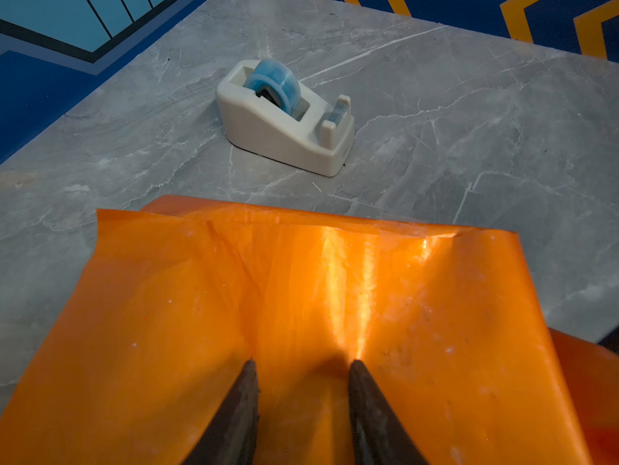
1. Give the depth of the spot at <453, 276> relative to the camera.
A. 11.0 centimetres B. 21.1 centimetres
A
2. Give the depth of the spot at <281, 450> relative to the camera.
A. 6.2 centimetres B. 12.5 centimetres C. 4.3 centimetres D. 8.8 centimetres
D
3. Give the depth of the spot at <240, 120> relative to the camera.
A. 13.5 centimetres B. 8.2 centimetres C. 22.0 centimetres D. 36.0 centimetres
C
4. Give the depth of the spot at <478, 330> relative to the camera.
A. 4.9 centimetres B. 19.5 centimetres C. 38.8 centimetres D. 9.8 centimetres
D
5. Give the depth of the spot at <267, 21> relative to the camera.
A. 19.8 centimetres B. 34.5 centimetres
B
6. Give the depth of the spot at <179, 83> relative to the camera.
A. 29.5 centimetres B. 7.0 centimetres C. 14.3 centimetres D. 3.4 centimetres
A
